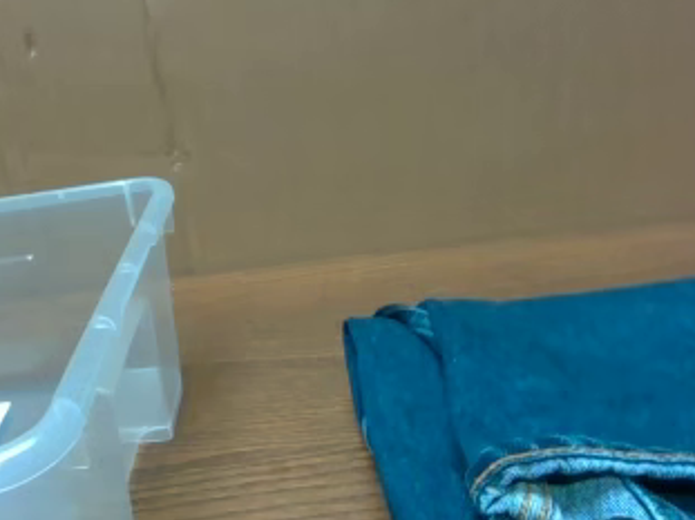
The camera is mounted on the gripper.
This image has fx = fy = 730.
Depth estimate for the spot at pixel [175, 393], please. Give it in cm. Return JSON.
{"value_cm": 45}
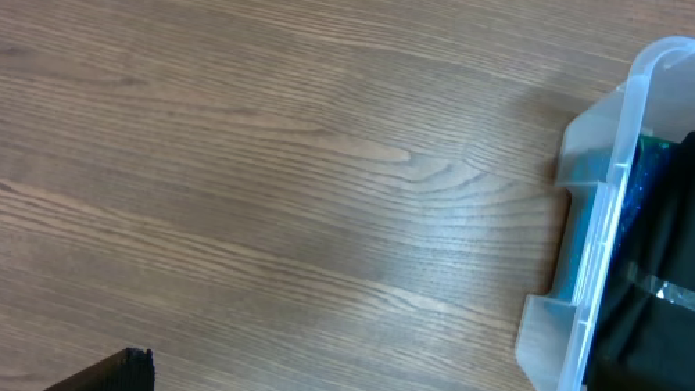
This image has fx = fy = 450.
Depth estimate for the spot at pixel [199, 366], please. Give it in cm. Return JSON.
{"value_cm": 41}
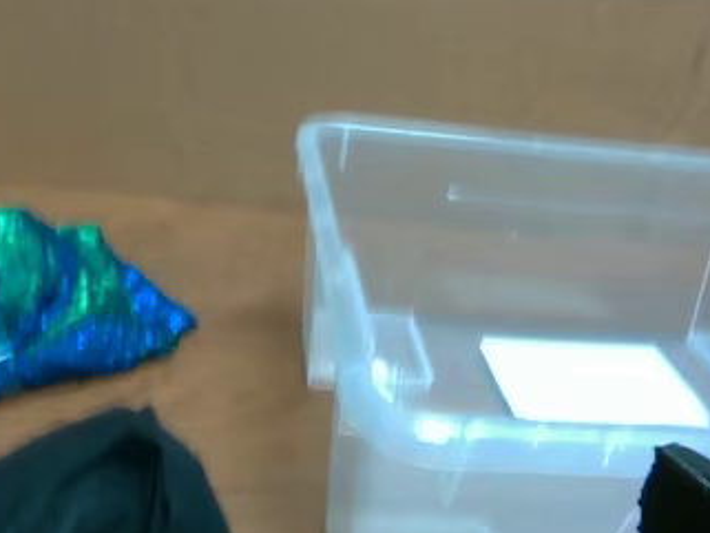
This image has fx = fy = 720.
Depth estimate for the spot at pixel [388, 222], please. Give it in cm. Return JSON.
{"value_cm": 46}
